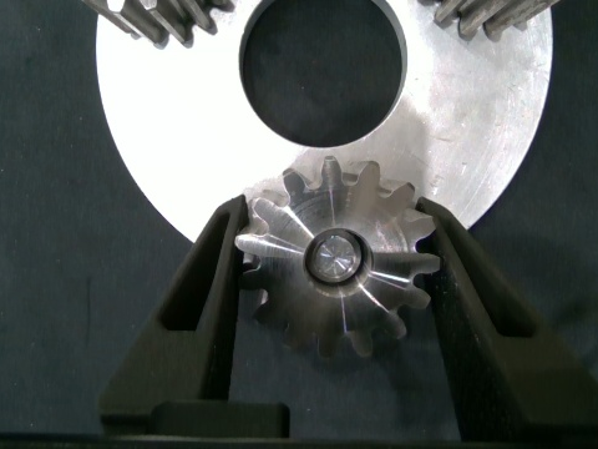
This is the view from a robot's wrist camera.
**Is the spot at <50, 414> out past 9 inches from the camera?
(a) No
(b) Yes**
(a)

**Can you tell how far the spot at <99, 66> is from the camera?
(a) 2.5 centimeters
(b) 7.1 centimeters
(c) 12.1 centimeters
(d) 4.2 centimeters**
(c)

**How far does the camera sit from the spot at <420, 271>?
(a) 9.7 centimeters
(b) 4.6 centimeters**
(a)

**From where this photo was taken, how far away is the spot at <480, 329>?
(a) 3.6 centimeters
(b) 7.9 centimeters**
(b)

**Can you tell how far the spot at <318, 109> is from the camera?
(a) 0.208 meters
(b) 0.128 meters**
(b)

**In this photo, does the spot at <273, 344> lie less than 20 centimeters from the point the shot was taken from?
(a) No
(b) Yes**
(b)

